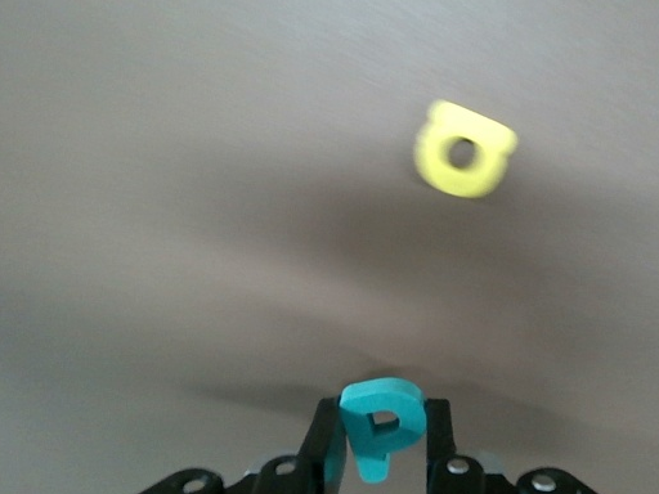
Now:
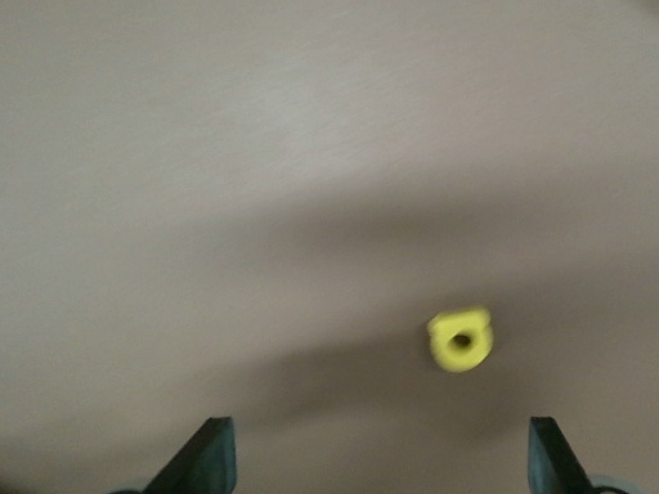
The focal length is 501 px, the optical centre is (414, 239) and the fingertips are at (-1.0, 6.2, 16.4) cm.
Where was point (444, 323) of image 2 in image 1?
[449, 110]
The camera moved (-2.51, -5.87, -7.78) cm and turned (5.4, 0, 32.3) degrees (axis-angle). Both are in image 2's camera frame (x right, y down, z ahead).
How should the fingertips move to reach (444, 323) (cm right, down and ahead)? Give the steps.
Match in image 1: (449, 110)
Lens distortion: small
With the camera's turn undone = (449, 110) rotated by (-5.4, 0, -32.3) degrees = (388, 158)
Shift in y = 158 - 323 = -165 px
Pixels from centre = 158 - 239 = -81 px
Depth = (focal length · move down - pixels from centre · move ahead) / shift = (501 · (-5.87) - (-81) · (-7.78)) / (-165) = (-2940.87 - 630.18) / (-165) = -3571.05 / (-165) = 21.6 cm
Right of the camera = (x - centre x) · depth / focal length = (444 - 414) · 21.6 / 501 = 1.3 cm
Down from the camera = (y - centre y) · depth / focal length = (323 - 239) · 21.6 / 501 = 3.6 cm
Offset = (right, down, depth) - fingertips = (1.3, 3.6, 21.6) - (-1.0, 6.2, 16.4) = (2.3, -2.6, 5.2) cm
Would closing now pinch that exact spot? no
